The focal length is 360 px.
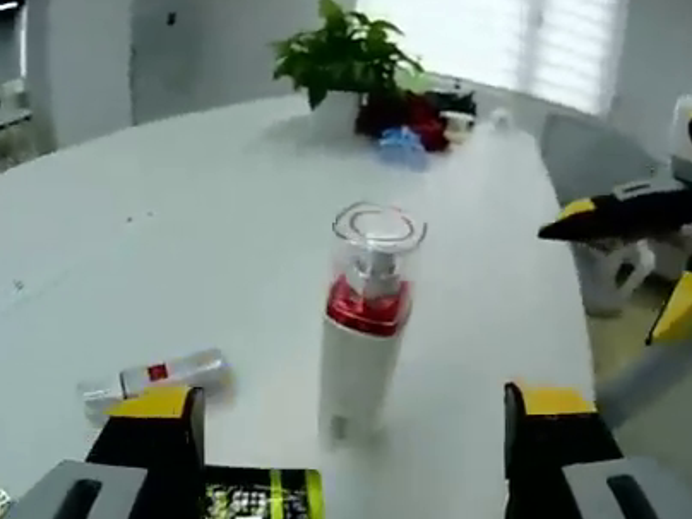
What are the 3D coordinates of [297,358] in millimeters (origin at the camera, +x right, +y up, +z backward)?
(-41, -84, -298)

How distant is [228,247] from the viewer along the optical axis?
428mm

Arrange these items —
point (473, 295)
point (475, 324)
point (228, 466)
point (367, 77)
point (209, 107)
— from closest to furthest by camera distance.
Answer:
point (228, 466), point (475, 324), point (473, 295), point (367, 77), point (209, 107)

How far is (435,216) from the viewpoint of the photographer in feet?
1.86

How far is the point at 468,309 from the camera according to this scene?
375mm

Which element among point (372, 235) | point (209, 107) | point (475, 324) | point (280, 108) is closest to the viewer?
point (372, 235)

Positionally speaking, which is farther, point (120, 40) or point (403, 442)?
point (120, 40)

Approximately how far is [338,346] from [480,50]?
7.324 ft

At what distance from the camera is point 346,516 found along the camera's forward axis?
18.7cm

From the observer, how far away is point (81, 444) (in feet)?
0.61

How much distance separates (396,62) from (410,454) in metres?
0.92

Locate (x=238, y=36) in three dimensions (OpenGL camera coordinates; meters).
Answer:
(-0.801, 1.640, -2.243)

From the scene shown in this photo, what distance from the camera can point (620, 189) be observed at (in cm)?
21.6

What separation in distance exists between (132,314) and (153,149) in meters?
0.58

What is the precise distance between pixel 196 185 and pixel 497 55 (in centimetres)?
199.9

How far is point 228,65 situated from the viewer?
2389mm

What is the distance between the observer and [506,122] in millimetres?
1477

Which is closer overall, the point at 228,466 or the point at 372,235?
the point at 372,235

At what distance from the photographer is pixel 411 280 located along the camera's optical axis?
0.41 m

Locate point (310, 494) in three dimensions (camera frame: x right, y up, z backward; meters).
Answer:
(-0.022, -0.151, -0.197)

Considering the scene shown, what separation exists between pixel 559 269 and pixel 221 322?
0.45 meters

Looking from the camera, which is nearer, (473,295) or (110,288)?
(110,288)

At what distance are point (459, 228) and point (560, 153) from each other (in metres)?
1.00
